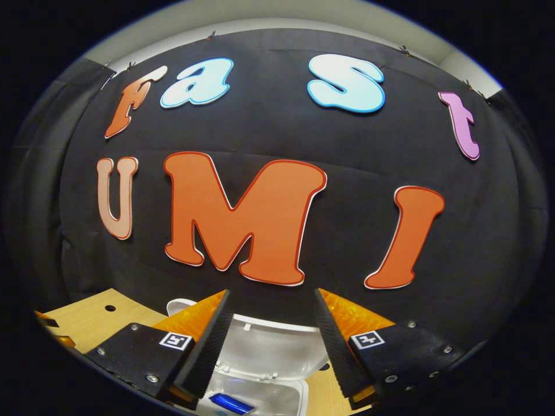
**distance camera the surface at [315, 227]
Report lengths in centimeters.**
37.6

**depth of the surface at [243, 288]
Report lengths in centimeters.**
42.9

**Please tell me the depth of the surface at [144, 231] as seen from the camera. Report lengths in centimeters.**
43.7

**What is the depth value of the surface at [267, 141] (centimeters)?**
35.8

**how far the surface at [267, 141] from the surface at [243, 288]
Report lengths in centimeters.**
40.2

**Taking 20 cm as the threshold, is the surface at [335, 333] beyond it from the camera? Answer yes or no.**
No.

